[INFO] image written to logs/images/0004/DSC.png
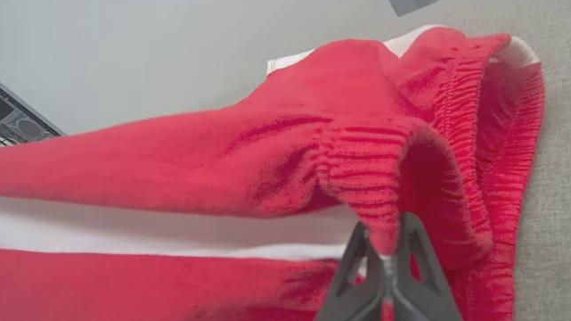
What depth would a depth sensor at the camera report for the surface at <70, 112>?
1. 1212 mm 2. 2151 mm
1. 1212 mm
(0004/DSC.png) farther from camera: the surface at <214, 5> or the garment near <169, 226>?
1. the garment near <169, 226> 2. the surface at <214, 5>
2. the surface at <214, 5>
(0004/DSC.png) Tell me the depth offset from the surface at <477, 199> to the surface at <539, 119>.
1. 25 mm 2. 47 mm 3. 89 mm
1. 25 mm
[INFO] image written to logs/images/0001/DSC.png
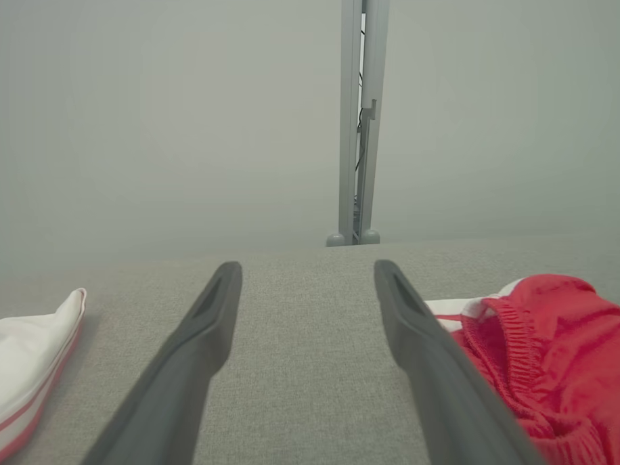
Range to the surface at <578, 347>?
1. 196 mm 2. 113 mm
1. 196 mm
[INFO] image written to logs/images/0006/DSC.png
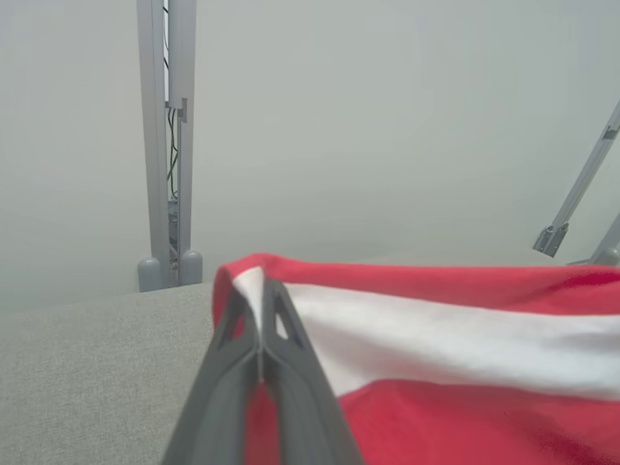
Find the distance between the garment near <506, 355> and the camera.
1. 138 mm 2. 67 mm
1. 138 mm
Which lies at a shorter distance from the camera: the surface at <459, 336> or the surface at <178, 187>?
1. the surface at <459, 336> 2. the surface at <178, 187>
1. the surface at <459, 336>
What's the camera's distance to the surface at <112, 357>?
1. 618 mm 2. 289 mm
2. 289 mm
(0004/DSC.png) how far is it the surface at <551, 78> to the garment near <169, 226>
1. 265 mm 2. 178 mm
2. 178 mm
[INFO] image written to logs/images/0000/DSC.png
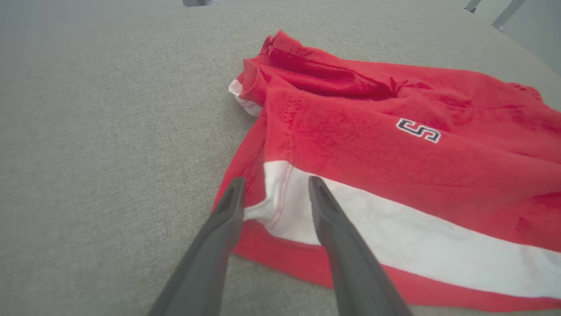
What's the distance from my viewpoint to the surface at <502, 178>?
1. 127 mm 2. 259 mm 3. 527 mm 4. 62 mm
1. 127 mm
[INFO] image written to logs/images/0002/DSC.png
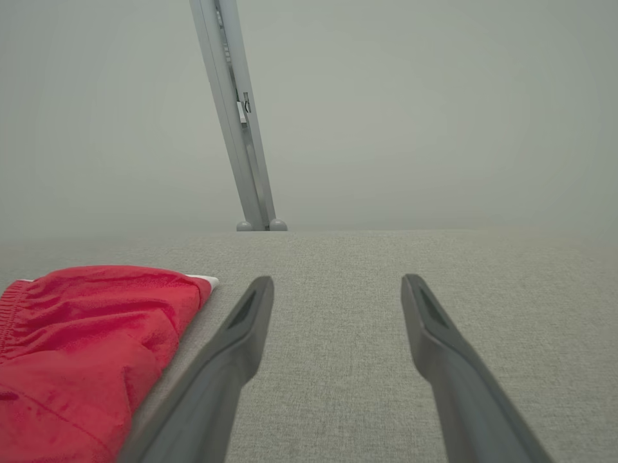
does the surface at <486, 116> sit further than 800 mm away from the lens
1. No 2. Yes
1. No
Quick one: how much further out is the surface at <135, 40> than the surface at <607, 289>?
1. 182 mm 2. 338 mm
2. 338 mm
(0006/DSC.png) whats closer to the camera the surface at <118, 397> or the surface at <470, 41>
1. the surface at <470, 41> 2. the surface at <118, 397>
2. the surface at <118, 397>
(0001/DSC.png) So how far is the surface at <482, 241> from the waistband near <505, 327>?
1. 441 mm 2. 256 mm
2. 256 mm
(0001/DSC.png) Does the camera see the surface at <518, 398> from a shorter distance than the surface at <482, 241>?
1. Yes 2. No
1. Yes
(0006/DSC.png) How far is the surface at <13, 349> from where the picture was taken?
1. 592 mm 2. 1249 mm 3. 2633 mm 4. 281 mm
4. 281 mm
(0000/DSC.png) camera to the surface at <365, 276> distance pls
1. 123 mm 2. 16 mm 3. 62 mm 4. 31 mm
3. 62 mm
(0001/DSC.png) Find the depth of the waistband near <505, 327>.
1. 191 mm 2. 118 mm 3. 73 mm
1. 191 mm
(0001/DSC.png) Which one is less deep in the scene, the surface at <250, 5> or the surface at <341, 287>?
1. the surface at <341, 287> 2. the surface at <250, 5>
1. the surface at <341, 287>
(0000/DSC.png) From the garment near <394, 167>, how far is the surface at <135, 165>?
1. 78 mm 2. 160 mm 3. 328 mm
2. 160 mm
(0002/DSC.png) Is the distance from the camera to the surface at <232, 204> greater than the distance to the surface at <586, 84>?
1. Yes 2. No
1. Yes
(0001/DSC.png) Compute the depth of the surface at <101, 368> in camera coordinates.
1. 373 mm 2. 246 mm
2. 246 mm
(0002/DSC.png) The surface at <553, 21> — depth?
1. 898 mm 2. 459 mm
2. 459 mm
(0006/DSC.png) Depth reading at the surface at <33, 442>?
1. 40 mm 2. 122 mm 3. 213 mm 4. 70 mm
3. 213 mm
